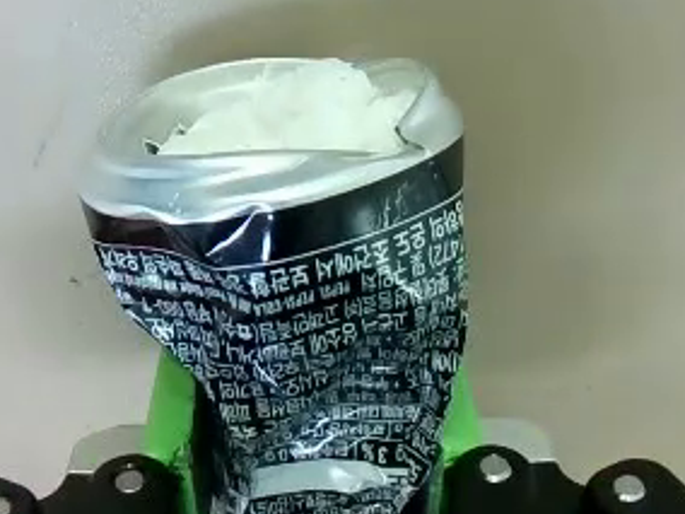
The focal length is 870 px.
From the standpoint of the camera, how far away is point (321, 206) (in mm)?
105

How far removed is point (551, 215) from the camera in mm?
166

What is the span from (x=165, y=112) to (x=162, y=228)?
1.8 centimetres

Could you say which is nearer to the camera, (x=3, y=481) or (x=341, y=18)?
(x=3, y=481)

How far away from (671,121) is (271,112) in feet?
0.279

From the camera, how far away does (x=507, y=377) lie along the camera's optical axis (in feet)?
0.601

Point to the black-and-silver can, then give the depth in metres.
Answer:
(285, 283), 0.109 metres

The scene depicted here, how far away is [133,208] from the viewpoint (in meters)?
0.107

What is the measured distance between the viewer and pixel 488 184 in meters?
0.162

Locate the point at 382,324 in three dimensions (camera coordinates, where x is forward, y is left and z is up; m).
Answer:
(0.114, -0.005, -0.009)

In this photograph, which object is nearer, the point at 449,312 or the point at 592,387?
the point at 449,312

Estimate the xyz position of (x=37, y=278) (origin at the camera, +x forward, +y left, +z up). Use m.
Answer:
(0.167, 0.061, -0.005)

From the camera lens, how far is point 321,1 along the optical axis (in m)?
0.144

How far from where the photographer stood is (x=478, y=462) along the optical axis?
11.5 centimetres

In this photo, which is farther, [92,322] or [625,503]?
[92,322]

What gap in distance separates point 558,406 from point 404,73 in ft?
0.324

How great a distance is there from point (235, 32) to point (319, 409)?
0.067m

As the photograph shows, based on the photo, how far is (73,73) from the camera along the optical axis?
0.148 m
